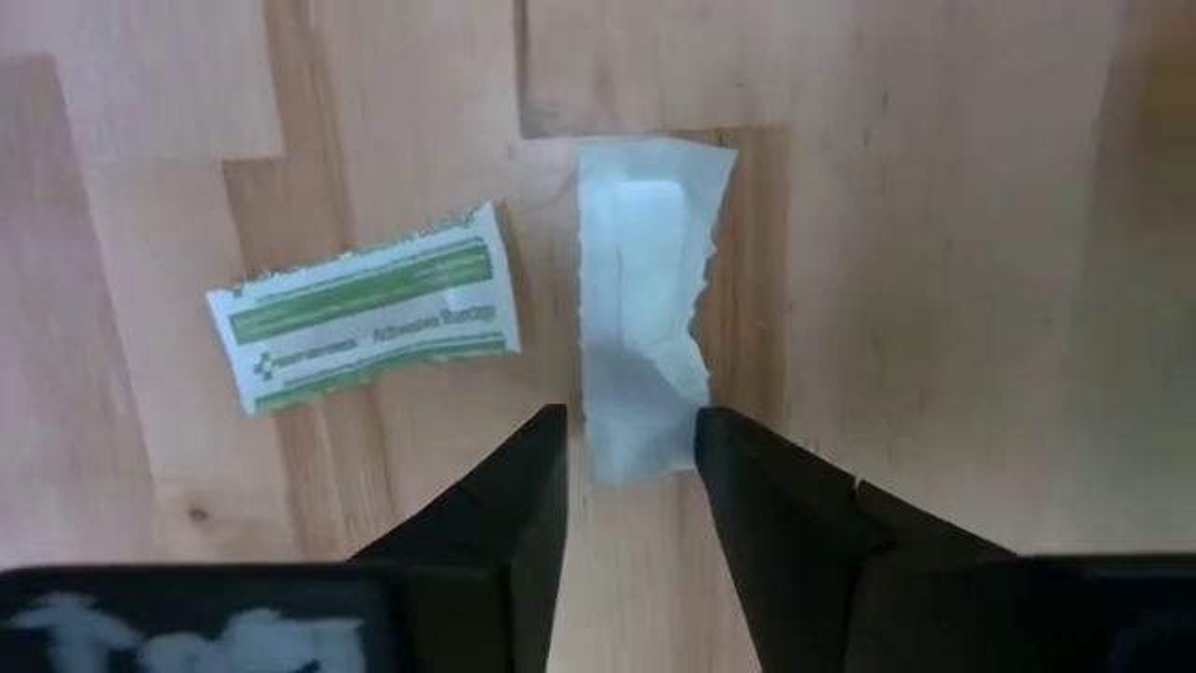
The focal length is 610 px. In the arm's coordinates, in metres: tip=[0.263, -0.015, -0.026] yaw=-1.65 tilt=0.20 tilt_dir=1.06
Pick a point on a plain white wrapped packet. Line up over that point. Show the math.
Plain white wrapped packet: pixel (643, 298)
Spot straight below the gripper: (654, 439)
Offset right in the image ≈ -0.002 m
Offset up in the image ≈ 0.026 m
Image right, in the arm's axes = (cos(yaw), sin(yaw)) = (cos(-1.65), sin(-1.65)) = (-0.079, -0.997)
Image up, in the arm's axes = (-sin(yaw), cos(yaw)) = (0.997, -0.079)
Move = offset right × image right + offset up × image up = -0.002 × (-0.079, -0.997) + 0.026 × (0.997, -0.079) = (0.026, 0.000) m
Goal = tip + move = (0.263, -0.015) + (0.026, 0.000) = (0.289, -0.015) m
Length of the move = √(0.026² + 0.000²) = 0.026 m
Lined up before moving (within 0.02 m)? 0.026 ≥ 0.02, so no
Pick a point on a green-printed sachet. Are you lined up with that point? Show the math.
Green-printed sachet: pixel (365, 320)
Spot straight below the gripper: (654, 439)
Offset right in the image ≈ -0.050 m
Offset up in the image ≈ 0.021 m
Image right, in the arm's axes = (cos(yaw), sin(yaw)) = (cos(-1.65), sin(-1.65)) = (-0.079, -0.997)
Image up, in the arm's axes = (-sin(yaw), cos(yaw)) = (0.997, -0.079)
Move = offset right × image right + offset up × image up = -0.050 × (-0.079, -0.997) + 0.021 × (0.997, -0.079) = (0.025, 0.048) m
Goal = tip + move = (0.263, -0.015) + (0.025, 0.048) = (0.288, 0.033) m
Length of the move = √(0.025² + 0.048²) = 0.054 m
Lined up (within 0.02 m)? 0.054 ≥ 0.02, so no
